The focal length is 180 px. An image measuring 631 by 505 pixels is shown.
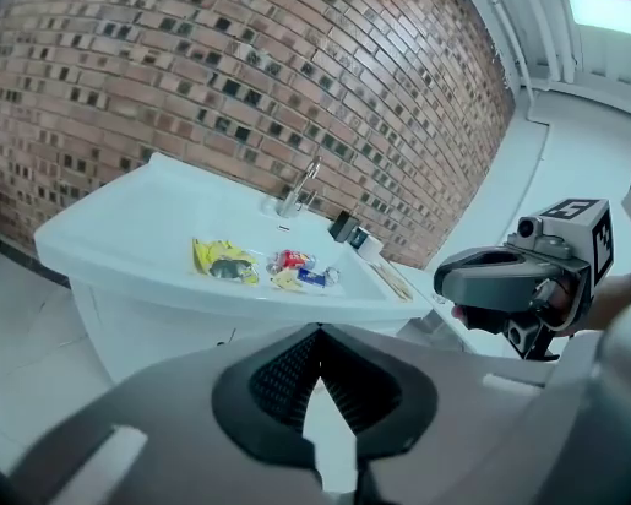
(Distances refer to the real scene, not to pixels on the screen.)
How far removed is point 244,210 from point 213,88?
42.5 centimetres

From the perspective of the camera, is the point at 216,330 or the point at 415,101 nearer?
the point at 216,330

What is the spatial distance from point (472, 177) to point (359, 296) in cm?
131.0

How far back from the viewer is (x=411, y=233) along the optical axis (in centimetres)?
115.4

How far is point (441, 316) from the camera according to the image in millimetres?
780

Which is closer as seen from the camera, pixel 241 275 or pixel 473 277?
pixel 473 277

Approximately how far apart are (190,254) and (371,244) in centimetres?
68.7

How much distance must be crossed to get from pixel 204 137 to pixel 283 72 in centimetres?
34.8

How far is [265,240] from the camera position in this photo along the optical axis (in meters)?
0.641

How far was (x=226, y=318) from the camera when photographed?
1.135ft

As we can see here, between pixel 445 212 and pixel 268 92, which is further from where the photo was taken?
pixel 445 212

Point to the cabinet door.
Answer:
(154, 324)

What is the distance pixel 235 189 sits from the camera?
61.9cm

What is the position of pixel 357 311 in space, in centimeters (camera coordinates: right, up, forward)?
(9.5, -13.8, 41.4)

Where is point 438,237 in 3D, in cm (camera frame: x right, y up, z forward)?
(97.6, 11.0, 130.5)

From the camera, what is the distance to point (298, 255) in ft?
2.208

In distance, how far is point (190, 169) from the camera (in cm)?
53.4

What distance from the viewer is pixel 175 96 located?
39.0 centimetres
